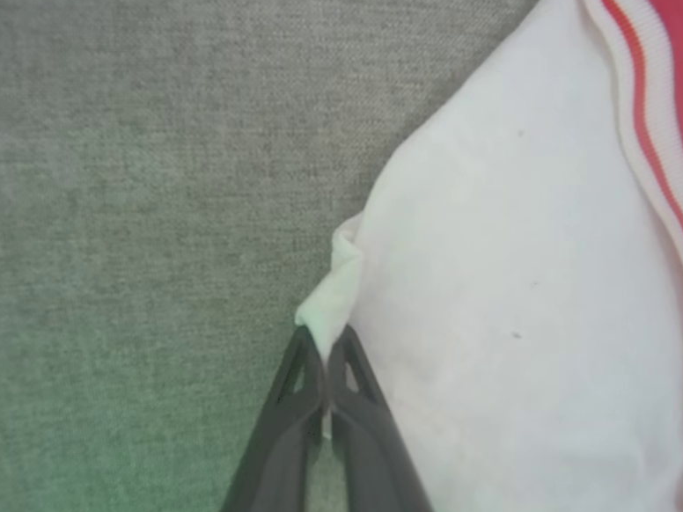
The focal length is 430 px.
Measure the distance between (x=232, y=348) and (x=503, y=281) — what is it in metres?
0.07

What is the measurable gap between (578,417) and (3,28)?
0.534 ft

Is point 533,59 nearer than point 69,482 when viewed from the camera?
No

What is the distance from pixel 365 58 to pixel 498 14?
3.9 centimetres

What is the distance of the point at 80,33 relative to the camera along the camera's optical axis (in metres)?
0.09

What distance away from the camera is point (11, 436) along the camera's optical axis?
8.2cm

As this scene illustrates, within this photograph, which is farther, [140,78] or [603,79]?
[603,79]

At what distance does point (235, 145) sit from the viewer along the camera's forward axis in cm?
9.5

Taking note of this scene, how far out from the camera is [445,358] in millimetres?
106

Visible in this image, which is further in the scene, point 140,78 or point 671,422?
point 671,422

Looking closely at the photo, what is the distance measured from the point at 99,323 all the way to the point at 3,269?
0.069 ft

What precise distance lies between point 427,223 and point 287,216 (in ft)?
0.11

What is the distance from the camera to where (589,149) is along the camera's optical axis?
11.7cm

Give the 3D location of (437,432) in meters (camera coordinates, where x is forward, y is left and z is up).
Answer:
(0.104, -0.024, -0.044)

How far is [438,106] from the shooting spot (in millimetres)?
108

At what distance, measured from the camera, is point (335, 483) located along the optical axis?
100 mm

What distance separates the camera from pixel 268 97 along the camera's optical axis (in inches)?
3.84

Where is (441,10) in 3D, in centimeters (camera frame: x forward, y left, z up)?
(11.0, -2.4, 6.0)

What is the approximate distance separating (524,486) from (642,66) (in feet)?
0.38

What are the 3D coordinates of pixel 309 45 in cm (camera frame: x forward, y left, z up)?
(10.0, 0.7, 4.7)

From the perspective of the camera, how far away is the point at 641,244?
0.397ft
